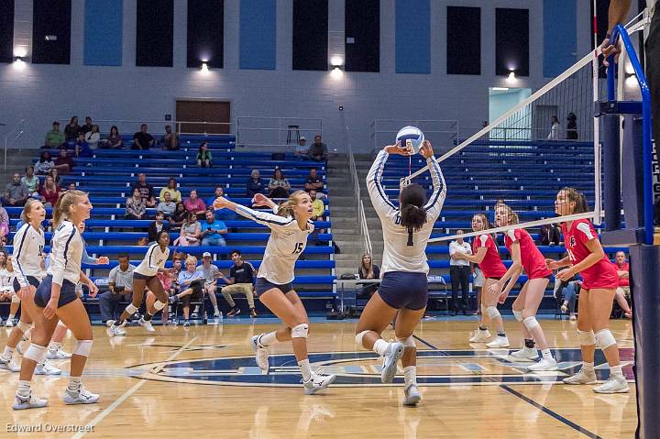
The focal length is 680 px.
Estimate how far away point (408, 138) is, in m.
5.695
